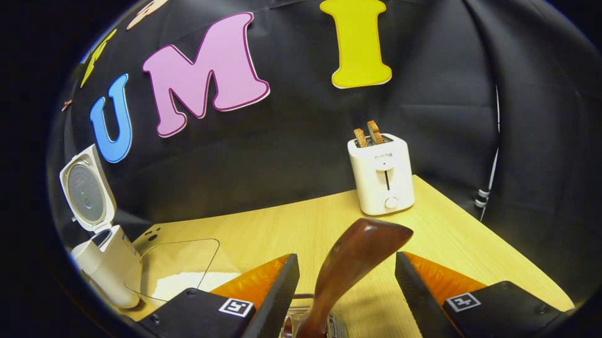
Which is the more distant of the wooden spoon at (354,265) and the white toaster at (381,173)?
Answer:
the white toaster
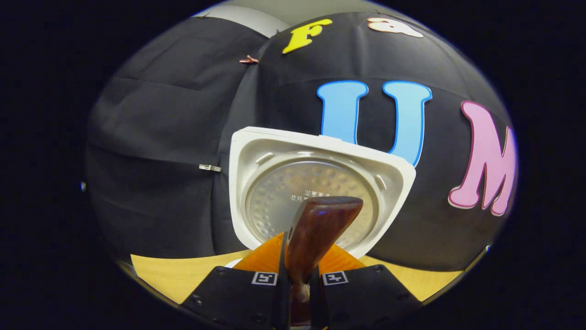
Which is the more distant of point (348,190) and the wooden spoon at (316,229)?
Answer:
point (348,190)
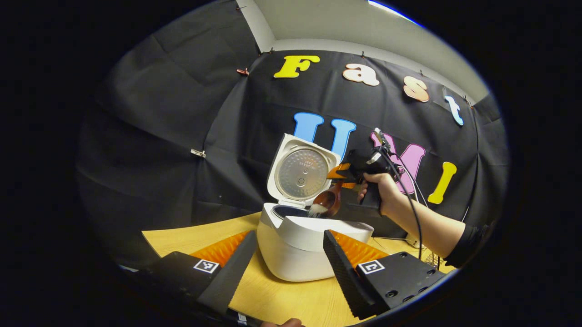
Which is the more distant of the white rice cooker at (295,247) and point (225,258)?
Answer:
the white rice cooker at (295,247)
